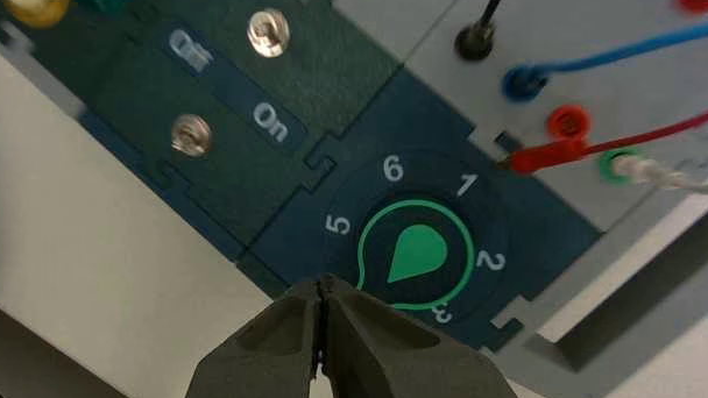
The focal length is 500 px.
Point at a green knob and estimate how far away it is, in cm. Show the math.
Location: (415, 255)
Endpoints: (393, 257), (445, 242)
Size in the image = √((445 - 393)² + (257 - 242)²) = 54 px
Physical size ≈ 2.0 cm
Distance = focal length · physical size / size in the image = 500 · 2.0 / 54 = 18.5 cm
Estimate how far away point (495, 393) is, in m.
0.07
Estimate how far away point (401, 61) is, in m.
0.19
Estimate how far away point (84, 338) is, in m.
0.35
